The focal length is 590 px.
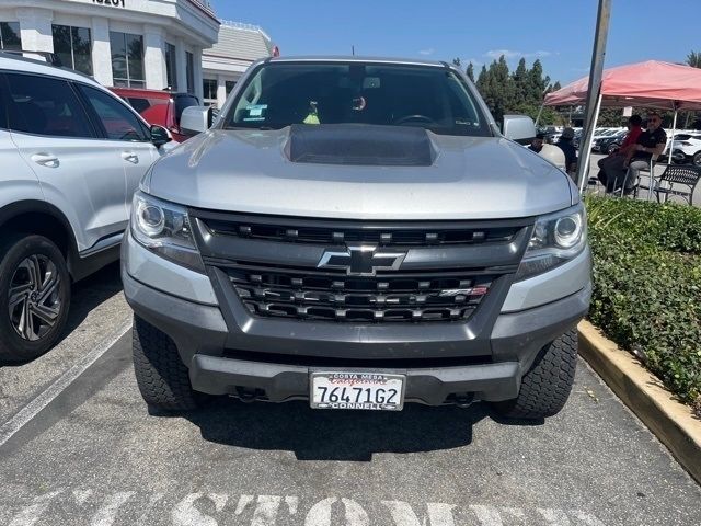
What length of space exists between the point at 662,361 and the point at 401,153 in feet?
6.39

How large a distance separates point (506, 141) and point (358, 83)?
41.9 inches

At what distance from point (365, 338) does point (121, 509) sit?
1.24 m

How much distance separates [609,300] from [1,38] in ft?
86.0

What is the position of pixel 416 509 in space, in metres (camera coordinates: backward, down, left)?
(-2.47, 1.02, -0.28)

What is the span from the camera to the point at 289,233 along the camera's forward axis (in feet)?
7.16

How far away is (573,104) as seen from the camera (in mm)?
13133

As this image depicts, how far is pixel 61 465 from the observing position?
8.80 feet

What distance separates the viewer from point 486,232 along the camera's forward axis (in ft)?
7.36

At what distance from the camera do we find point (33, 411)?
311 centimetres

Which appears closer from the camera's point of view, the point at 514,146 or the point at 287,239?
the point at 287,239

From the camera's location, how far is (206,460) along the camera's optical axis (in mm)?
2754

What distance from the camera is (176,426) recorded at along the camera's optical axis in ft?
9.89

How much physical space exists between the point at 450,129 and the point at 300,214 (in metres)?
1.66

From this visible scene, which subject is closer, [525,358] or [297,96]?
[525,358]

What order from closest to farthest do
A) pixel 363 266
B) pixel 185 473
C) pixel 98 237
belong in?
pixel 363 266 < pixel 185 473 < pixel 98 237

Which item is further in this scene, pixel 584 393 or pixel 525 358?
pixel 584 393

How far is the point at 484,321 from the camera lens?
2240 mm

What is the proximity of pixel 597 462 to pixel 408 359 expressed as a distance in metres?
1.24

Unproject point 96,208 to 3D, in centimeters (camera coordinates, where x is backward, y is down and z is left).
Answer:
(-428, -39, 182)

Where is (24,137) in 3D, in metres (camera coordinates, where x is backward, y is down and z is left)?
(-3.59, -0.76, 1.97)

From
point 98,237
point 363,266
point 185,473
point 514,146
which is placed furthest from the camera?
point 98,237

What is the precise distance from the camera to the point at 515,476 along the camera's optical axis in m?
2.71
